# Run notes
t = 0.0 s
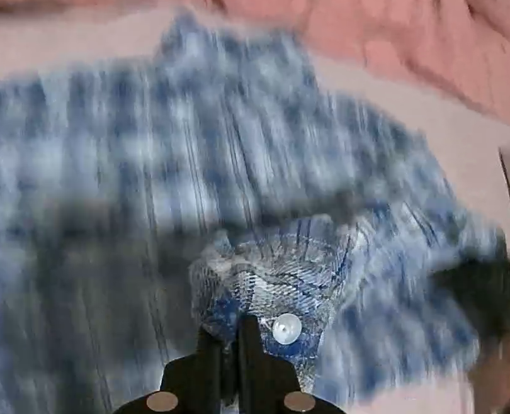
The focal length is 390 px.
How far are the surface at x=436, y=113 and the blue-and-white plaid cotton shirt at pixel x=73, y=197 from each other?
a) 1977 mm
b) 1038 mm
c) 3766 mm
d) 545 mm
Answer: d) 545 mm
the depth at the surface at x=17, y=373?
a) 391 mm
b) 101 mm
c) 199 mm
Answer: c) 199 mm
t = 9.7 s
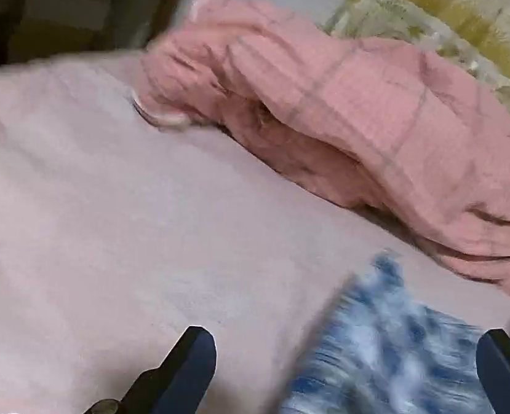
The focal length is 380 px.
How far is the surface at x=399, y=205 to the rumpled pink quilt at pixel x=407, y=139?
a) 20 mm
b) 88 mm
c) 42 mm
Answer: b) 88 mm
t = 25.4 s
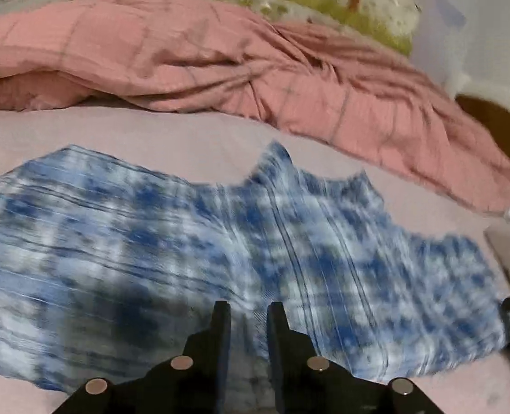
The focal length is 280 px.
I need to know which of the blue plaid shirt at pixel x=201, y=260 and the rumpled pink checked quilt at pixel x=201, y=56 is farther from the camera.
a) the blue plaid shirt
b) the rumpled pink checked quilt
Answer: b) the rumpled pink checked quilt
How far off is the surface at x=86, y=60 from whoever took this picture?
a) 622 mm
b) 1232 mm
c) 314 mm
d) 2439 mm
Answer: c) 314 mm
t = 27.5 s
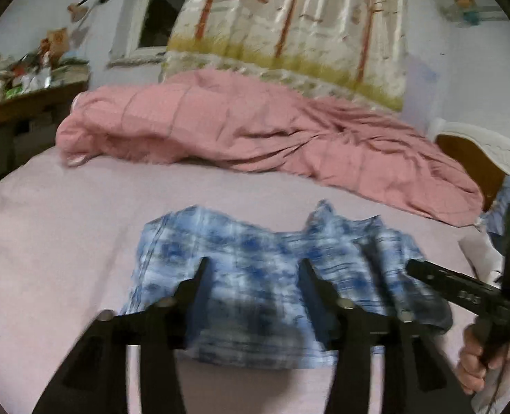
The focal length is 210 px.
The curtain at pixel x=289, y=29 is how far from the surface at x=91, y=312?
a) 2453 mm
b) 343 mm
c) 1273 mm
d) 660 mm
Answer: c) 1273 mm
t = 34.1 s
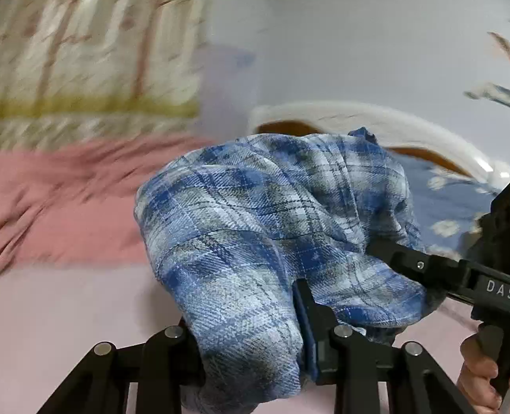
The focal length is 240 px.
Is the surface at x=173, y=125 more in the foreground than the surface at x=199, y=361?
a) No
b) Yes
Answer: a) No
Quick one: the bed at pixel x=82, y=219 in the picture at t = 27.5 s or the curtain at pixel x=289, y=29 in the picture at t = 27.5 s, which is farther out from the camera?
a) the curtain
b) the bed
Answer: a) the curtain
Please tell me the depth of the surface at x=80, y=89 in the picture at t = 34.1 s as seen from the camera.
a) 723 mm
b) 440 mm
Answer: a) 723 mm
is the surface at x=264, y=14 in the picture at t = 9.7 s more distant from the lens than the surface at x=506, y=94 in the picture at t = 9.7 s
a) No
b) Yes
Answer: a) No
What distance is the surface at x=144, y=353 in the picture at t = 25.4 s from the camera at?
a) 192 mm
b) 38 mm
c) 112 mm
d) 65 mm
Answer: c) 112 mm
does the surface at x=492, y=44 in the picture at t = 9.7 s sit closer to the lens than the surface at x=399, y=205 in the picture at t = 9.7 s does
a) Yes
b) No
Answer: b) No
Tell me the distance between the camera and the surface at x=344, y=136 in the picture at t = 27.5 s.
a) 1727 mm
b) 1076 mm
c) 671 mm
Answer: c) 671 mm
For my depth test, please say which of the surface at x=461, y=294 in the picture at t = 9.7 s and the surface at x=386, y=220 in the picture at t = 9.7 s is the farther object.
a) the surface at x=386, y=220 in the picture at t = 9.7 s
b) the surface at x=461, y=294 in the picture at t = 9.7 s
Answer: a) the surface at x=386, y=220 in the picture at t = 9.7 s
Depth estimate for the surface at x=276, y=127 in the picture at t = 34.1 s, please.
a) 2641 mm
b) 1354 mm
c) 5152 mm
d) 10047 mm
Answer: b) 1354 mm
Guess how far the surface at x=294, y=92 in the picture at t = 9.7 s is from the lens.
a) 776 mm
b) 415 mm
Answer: b) 415 mm
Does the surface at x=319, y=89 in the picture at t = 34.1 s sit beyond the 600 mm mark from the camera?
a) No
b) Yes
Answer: b) Yes
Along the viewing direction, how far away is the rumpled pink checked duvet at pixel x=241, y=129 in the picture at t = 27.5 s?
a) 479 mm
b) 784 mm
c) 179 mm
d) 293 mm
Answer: a) 479 mm
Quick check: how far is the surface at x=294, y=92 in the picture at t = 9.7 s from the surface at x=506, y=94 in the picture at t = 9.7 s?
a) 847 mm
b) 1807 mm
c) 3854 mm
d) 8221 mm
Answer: a) 847 mm
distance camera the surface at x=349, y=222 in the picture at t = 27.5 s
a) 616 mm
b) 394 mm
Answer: b) 394 mm
